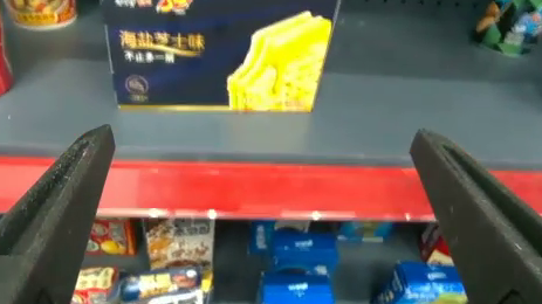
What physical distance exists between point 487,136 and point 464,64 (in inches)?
5.17

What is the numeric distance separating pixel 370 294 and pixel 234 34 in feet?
1.810

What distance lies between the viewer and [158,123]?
286 millimetres

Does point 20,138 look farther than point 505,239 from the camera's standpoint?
Yes

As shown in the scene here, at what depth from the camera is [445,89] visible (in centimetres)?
38.8

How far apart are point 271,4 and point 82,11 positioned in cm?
26.7

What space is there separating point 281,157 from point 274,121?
40 mm

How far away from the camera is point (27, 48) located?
342 mm

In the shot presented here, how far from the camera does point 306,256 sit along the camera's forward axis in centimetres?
55.6

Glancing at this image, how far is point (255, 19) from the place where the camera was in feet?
0.873

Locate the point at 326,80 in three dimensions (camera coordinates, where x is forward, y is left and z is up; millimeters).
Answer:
(368, -51, 67)

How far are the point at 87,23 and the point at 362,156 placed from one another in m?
0.315

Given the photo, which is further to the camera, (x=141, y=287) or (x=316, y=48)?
(x=141, y=287)

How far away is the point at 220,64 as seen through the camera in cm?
28.3

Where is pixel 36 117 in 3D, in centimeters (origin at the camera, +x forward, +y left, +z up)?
(27.4, 17.7, 2.6)

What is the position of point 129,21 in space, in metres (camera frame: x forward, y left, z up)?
(0.252, 0.096, 0.088)

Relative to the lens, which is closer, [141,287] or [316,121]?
[316,121]

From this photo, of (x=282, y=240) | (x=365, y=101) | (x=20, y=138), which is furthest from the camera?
(x=282, y=240)

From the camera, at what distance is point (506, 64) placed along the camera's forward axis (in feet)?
1.471

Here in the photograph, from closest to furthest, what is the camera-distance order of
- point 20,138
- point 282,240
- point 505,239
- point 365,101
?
point 505,239
point 20,138
point 365,101
point 282,240

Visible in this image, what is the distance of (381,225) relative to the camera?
2.364 feet

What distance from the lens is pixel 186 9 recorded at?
0.834ft

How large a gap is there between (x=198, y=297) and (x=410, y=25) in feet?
1.435
